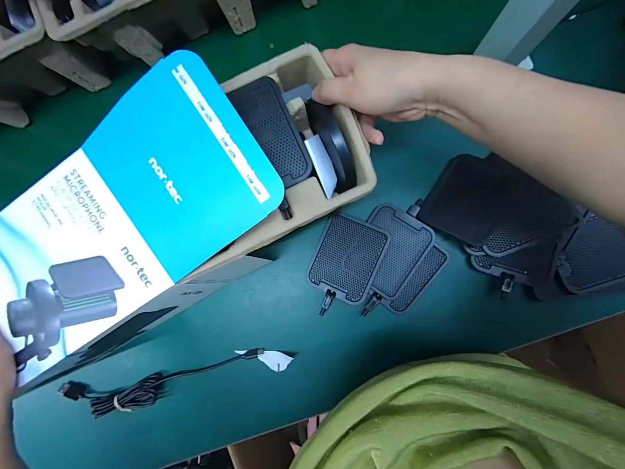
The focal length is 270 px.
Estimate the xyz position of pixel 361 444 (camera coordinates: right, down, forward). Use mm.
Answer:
(31, 133, 171)

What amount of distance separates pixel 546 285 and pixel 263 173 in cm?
33.4

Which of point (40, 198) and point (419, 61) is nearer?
point (419, 61)

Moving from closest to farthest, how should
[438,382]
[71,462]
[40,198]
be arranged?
[438,382] → [40,198] → [71,462]

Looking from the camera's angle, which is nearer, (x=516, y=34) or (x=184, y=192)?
(x=184, y=192)

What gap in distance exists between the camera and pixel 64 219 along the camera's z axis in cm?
24.7

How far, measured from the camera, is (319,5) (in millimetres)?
393

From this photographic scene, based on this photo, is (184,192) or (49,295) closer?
(184,192)

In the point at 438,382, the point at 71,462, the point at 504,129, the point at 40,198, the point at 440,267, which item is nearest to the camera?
the point at 438,382

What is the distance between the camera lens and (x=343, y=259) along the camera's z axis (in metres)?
0.338

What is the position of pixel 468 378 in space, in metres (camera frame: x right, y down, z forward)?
(0.100, 0.092, 0.173)

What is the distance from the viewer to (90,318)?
24.9cm

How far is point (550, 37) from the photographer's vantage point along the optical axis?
37.5cm

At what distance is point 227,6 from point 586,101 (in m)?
0.382

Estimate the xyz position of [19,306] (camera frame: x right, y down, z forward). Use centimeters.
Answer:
(-27.4, 6.7, 25.3)

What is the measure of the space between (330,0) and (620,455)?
1.725ft

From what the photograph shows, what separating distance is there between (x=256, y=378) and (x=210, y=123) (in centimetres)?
30.2

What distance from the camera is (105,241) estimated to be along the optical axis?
0.245 metres

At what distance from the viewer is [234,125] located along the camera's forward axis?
8.27 inches

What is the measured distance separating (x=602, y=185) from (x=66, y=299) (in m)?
0.442

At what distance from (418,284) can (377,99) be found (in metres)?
0.219

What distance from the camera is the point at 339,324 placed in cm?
34.2

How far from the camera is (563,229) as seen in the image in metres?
0.292
